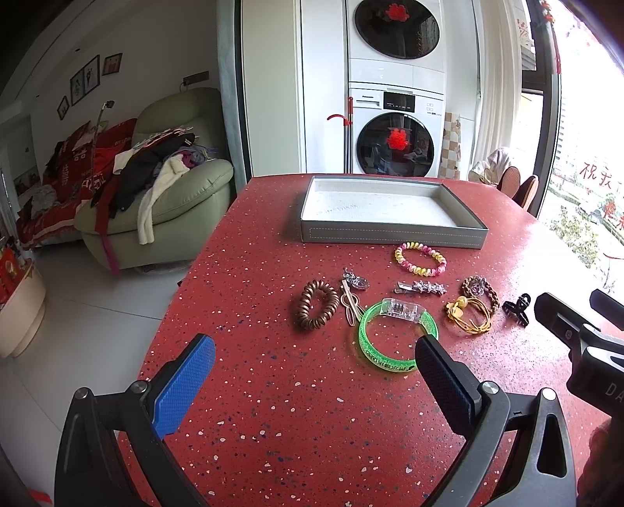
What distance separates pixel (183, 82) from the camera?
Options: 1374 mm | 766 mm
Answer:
1374 mm
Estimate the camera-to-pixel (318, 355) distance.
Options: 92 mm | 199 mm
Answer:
199 mm
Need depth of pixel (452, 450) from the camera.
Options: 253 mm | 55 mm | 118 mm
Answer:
118 mm
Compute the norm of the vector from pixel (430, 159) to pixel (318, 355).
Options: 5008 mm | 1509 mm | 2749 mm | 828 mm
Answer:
1509 mm
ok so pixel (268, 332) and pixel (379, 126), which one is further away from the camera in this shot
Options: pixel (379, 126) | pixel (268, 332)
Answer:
pixel (379, 126)
